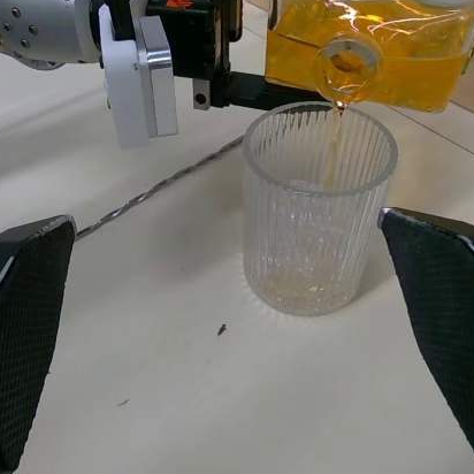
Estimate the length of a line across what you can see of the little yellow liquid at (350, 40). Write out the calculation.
Actual span ≈ 8.7 cm
Edge pixels: (268, 32), (468, 52)
Span in the image = √((468 - 268)² + (52 - 32)²) = 201 px
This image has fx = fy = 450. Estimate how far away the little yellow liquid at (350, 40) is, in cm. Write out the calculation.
Depth = focal length × actual span / span in the image = 450 × 8.7 / 201 = 19.5 cm
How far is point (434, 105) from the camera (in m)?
0.207
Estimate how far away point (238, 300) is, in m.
0.253
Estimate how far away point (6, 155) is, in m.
0.357
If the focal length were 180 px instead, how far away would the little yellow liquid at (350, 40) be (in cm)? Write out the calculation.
Depth = focal length × actual span / span in the image = 180 × 8.7 / 201 = 7.8 cm
